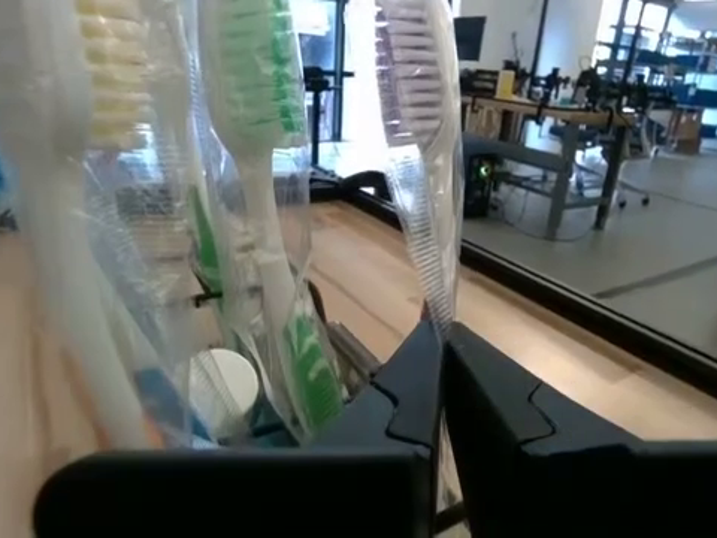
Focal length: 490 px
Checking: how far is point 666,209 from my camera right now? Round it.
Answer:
3.9m
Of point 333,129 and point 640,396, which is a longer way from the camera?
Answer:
point 333,129
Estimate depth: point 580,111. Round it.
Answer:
3.0m
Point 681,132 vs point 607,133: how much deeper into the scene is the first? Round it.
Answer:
1.0m
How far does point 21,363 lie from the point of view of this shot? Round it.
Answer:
0.3m
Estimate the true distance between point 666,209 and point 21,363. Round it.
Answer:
4.6m
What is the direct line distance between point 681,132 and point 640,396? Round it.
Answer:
5.2m
